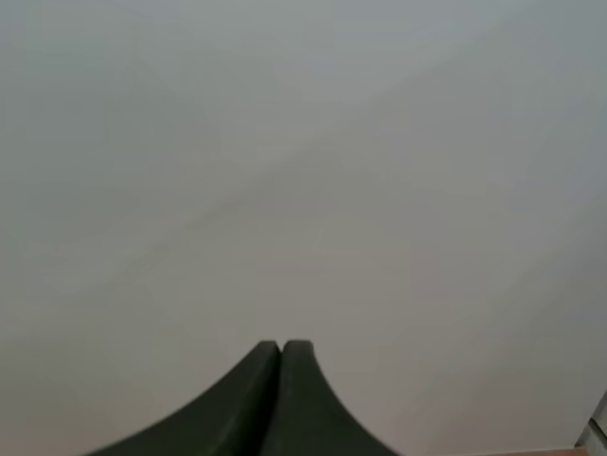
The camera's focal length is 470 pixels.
(1) Find the real distance, not the image one, between the surface at 397,64 and the surface at 326,331. Give it in inches.
Solution: 9.1
(2) How far from the camera would you say the surface at 178,433 is? Give it in inches.
Solution: 2.6
(3) distance camera the surface at 580,435
Give it in inches.
Solution: 20.5
(4) From this vantage point, how far off is the surface at 134,209? Give it in inches.
Solution: 13.4
(5) Measure the surface at 178,433 to the surface at 20,334, straight line. Give it in inches.
Solution: 15.3
(6) Which is nearer to the camera, would you say: the surface at 59,256 or the surface at 397,64?
Solution: surface at 397,64
(7) Is the separation between the surface at 326,331 and the camera under 38 inches?
Solution: yes
